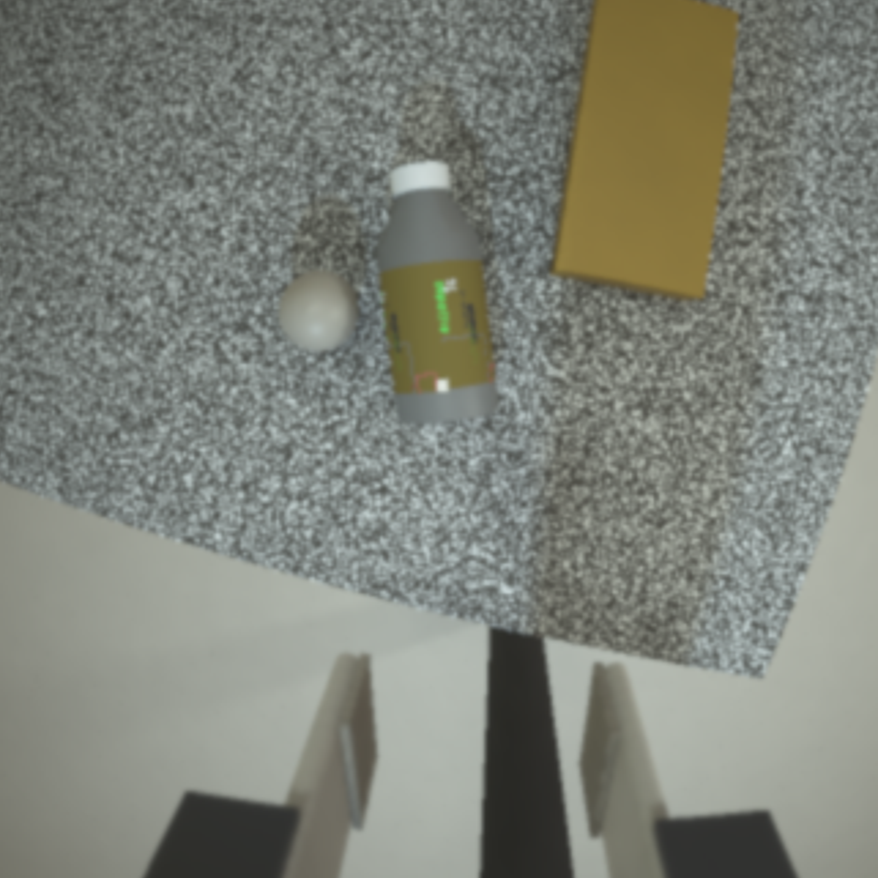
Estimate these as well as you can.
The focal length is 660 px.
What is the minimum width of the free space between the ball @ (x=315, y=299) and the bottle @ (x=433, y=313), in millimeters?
About 14 mm

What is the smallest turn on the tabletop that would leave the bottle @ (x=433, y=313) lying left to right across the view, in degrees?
About 82 degrees

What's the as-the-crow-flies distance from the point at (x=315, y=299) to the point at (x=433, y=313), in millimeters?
About 61 mm

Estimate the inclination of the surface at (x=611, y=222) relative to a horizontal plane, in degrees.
About 0 degrees

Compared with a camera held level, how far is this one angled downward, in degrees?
About 79 degrees

